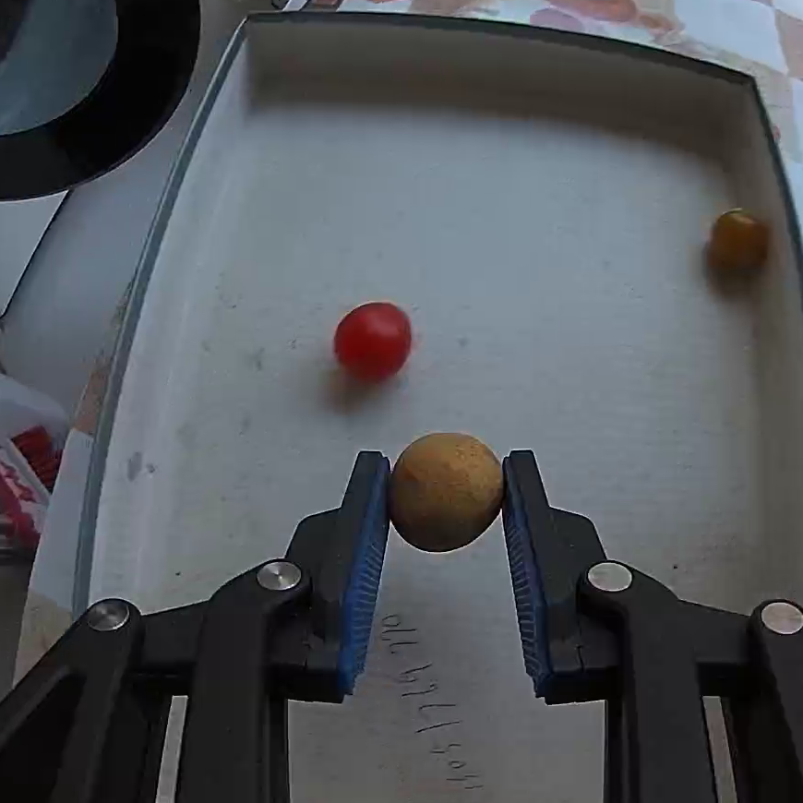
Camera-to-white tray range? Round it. about 20 cm
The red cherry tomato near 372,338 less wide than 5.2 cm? yes
